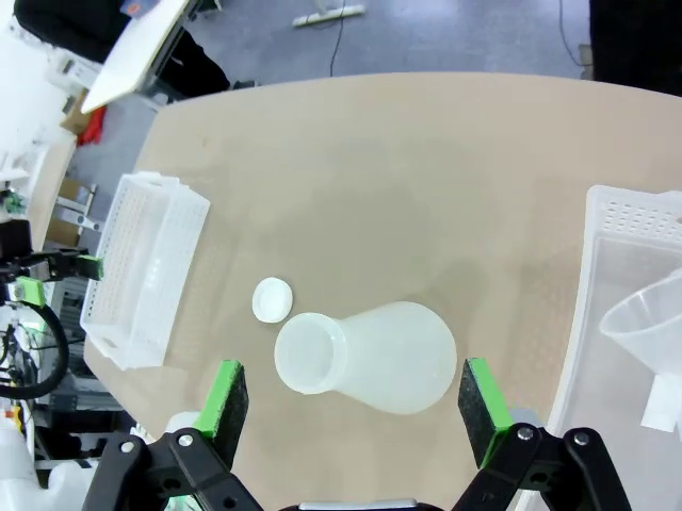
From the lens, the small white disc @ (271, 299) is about 447 millimeters away.
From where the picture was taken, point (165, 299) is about 528 millimeters away.
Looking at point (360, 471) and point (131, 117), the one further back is point (131, 117).
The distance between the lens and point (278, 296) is 443 millimeters.
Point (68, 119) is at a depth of 3011 millimeters.
